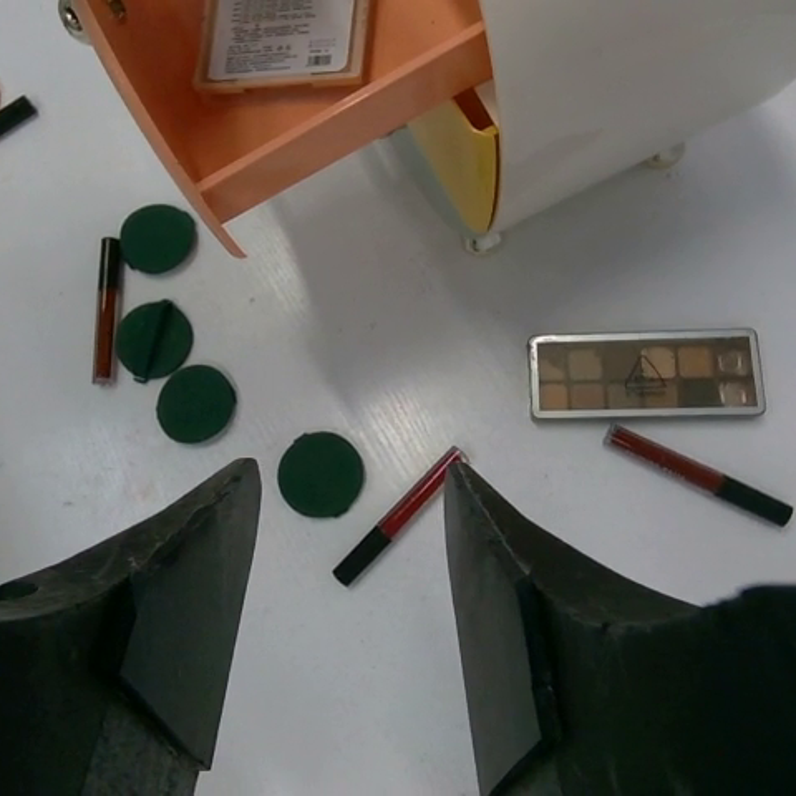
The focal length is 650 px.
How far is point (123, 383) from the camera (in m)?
0.435
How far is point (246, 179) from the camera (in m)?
0.238
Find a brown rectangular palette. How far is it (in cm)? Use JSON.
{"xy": [627, 373], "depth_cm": 38.3}
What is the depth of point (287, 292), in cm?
43.2
